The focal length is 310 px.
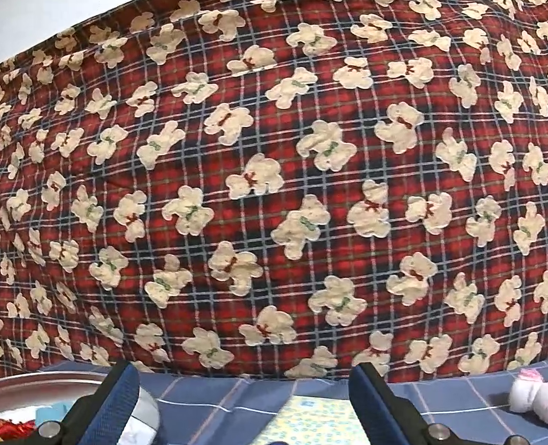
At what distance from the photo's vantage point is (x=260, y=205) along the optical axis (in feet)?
1.378

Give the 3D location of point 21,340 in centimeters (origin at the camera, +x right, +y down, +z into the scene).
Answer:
(-57.9, 24.4, 50.6)

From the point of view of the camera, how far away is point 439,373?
1.307ft

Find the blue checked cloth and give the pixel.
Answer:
(494, 440)

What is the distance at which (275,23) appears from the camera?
0.456m

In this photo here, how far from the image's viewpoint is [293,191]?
1.364ft

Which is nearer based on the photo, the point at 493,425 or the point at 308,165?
the point at 493,425

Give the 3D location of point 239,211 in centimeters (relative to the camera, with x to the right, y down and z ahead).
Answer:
(-4.6, -1.5, 42.2)

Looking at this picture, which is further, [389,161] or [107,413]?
[389,161]

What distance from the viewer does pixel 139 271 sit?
44.4cm

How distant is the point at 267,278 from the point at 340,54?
36.8cm

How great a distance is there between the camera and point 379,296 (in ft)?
1.332

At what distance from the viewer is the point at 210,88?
46.5cm

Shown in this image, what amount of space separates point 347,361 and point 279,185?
0.267 metres

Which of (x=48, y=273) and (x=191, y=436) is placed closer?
(x=191, y=436)

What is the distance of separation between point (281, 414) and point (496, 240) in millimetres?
402

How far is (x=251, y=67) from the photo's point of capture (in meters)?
0.465

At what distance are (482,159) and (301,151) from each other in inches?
11.11
